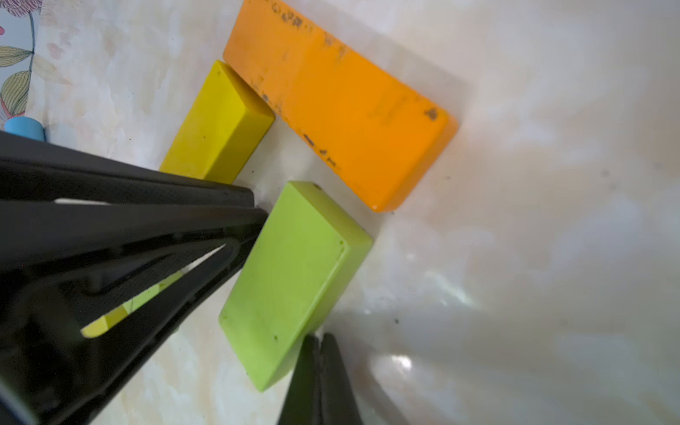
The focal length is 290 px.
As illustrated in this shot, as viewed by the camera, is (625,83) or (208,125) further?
(208,125)

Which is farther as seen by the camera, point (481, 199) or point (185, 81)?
point (185, 81)

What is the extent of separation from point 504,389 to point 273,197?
3.52 inches

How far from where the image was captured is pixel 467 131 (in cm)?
7.7

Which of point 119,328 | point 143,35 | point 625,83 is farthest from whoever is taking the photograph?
point 143,35

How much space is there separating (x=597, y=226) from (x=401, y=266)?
0.148ft

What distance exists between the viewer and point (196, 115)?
117 mm

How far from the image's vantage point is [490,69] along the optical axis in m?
0.074

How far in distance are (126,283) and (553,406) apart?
11.8cm

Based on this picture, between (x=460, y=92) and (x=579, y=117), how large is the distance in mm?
26

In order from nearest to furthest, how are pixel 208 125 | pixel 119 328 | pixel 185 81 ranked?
pixel 119 328
pixel 208 125
pixel 185 81

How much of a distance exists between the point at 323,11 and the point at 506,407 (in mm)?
123

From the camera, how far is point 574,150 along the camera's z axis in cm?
6.6

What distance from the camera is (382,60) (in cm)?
8.9

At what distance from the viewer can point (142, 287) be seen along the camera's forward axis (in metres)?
0.094

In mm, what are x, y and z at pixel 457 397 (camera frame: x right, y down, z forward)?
(30, 45, 81)

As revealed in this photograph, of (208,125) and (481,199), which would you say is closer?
(481,199)

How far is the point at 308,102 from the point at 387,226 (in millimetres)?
43

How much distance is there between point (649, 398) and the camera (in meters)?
0.062

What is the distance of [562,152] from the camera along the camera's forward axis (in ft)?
0.220

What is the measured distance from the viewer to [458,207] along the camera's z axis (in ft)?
0.259

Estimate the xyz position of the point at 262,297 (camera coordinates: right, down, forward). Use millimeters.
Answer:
(-25, 25, 92)

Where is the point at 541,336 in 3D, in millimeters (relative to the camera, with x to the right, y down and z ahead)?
(46, 26, 71)
